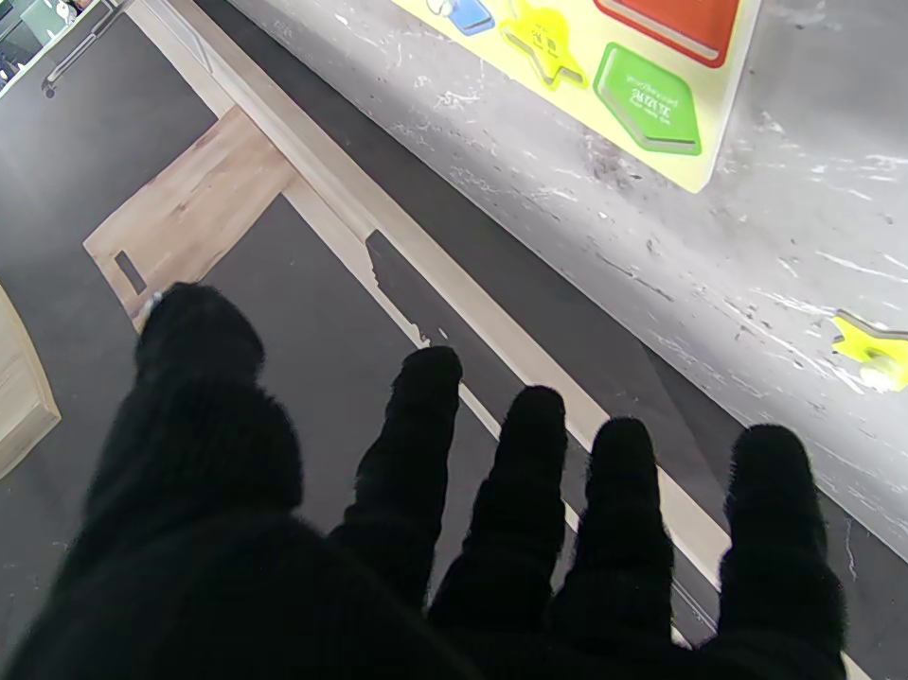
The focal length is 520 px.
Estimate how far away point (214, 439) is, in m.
0.064
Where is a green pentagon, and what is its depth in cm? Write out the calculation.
Position in the image: (649, 98)
Edges: (594, 77), (699, 133)
Apparent size = sqrt((699 - 594)^2 + (133 - 77)^2) = 119 px
Real size: about 4.4 cm
Distance from the camera = focal length * real size / apparent size = 520 * 4.4 / 119 = 19.2 cm
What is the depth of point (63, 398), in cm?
58.6
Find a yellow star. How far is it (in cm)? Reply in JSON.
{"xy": [883, 351], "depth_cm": 18.9}
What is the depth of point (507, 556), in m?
0.120
